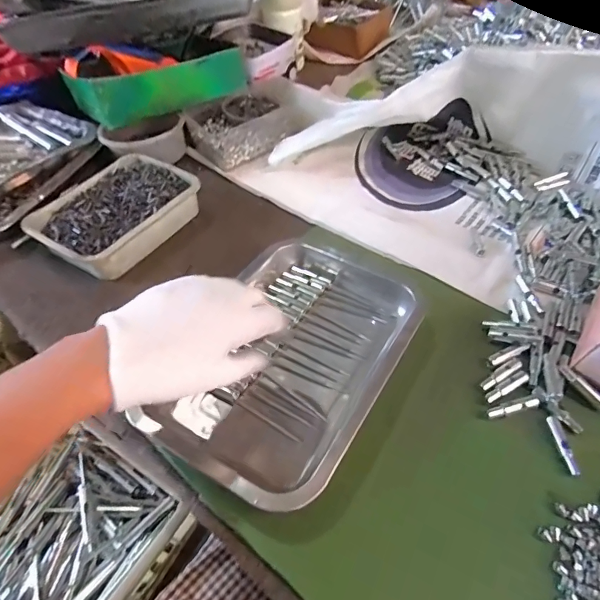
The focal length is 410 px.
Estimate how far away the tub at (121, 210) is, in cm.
51.4
